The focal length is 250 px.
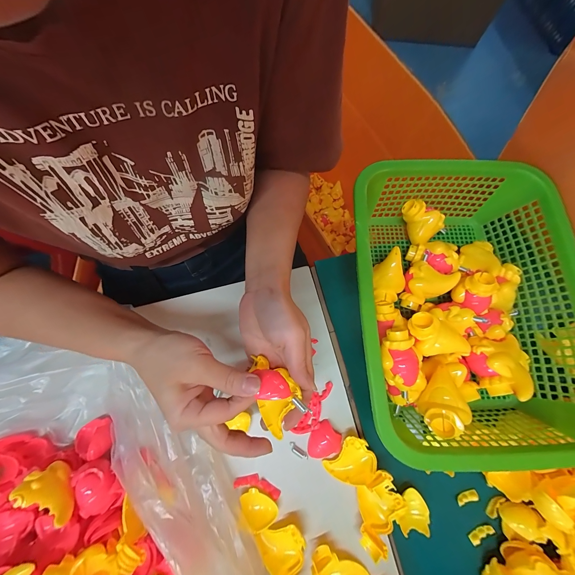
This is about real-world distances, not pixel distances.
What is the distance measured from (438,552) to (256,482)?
229mm

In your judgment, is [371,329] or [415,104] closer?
[371,329]

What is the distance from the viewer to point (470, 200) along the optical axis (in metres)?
0.37

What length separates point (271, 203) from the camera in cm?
31.0

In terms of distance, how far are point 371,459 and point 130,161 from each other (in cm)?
41.3

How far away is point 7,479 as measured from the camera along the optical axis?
288 millimetres

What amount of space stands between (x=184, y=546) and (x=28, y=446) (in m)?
0.24

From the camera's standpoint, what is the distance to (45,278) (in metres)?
0.27

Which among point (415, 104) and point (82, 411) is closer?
point (82, 411)

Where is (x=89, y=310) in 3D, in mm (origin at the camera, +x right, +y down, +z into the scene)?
(-193, 23, 242)

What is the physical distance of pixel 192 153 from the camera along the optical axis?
0.23 metres

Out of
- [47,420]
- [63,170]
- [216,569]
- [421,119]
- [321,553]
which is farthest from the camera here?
[421,119]

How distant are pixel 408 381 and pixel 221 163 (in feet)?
0.99

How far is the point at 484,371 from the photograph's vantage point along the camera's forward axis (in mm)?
297

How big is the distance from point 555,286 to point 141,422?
526 mm

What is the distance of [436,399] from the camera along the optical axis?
0.915ft

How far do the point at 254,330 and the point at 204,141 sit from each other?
18.6 centimetres

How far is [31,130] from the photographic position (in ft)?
0.54

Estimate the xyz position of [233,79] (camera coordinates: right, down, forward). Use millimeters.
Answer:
(-40, -157, 187)

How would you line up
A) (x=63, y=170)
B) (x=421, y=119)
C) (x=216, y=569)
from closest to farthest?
(x=63, y=170) → (x=216, y=569) → (x=421, y=119)

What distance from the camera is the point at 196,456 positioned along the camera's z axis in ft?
0.93

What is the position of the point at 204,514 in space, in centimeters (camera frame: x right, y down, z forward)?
(-8.6, 23.4, 25.6)

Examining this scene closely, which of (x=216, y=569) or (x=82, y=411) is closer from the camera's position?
(x=216, y=569)
